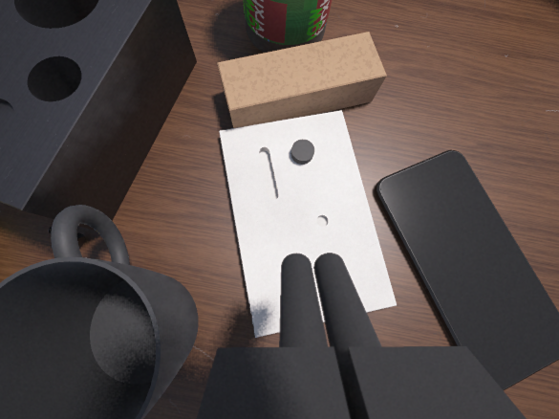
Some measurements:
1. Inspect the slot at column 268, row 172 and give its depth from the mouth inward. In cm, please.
0.7cm.
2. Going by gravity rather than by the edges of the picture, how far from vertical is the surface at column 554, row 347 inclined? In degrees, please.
90°.
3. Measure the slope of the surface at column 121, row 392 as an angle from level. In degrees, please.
85°.
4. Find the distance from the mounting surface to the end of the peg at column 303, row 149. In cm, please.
0.7cm.
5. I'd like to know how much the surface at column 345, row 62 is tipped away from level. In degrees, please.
0°.
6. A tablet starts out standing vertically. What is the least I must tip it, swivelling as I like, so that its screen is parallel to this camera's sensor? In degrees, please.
77°.
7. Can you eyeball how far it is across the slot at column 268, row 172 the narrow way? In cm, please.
0.8cm.
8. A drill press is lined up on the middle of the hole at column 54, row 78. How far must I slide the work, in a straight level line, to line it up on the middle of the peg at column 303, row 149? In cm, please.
13.7cm.
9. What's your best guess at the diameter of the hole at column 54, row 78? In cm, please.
2.7cm.
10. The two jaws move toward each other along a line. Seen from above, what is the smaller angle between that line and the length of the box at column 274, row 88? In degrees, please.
15°.
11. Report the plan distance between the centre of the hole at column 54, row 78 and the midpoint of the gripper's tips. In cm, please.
16.1cm.
